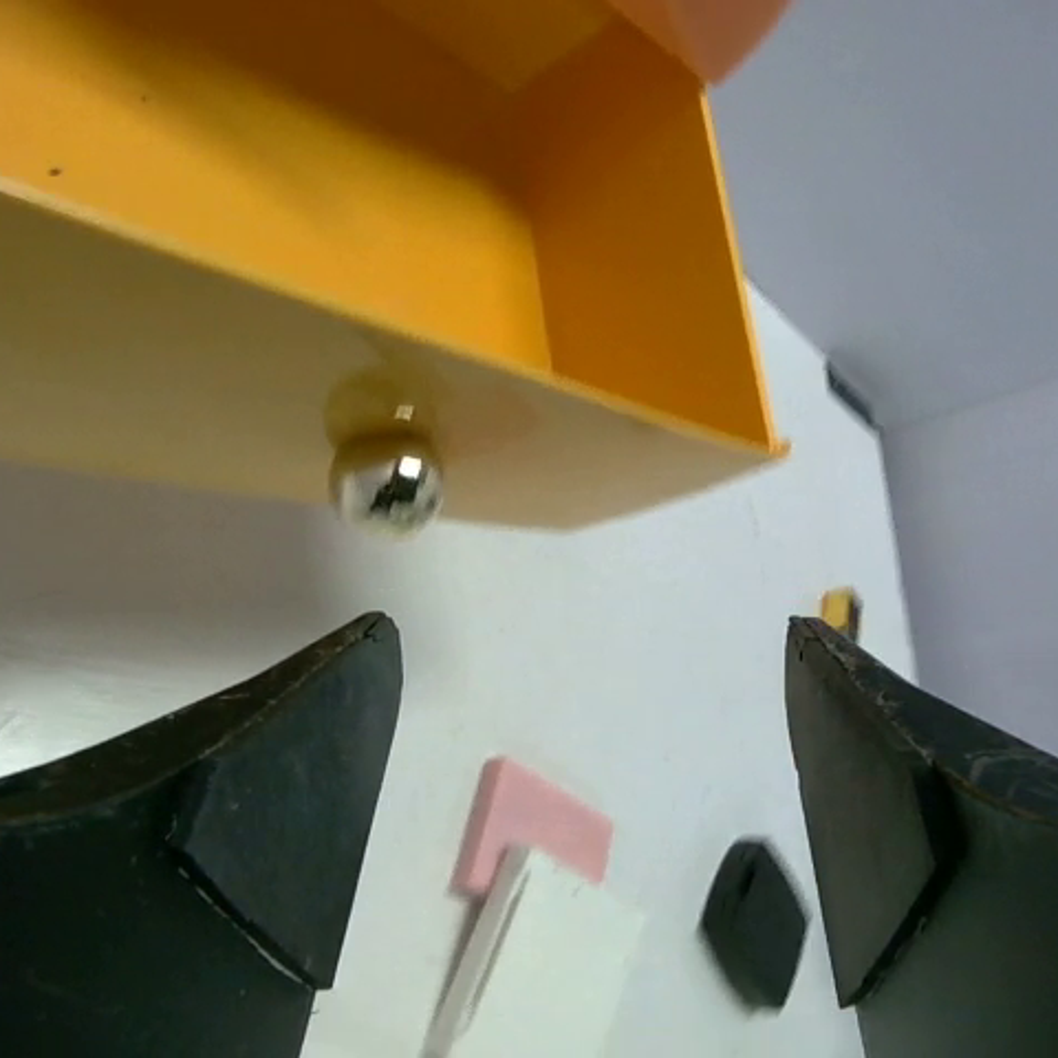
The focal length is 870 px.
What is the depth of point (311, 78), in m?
0.234
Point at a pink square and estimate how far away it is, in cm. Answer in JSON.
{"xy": [521, 810], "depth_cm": 34.8}
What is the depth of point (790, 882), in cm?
47.7
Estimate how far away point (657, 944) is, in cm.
40.7
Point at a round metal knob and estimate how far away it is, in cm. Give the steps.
Position in the image: (384, 479)
Endpoints: (331, 484), (441, 484)
Size in the image = 441 − 331 = 110 px
Actual size ≈ 2.1 cm
Depth = focal length × actual size ÷ size in the image = 870 × 2.1 ÷ 110 = 16.6 cm
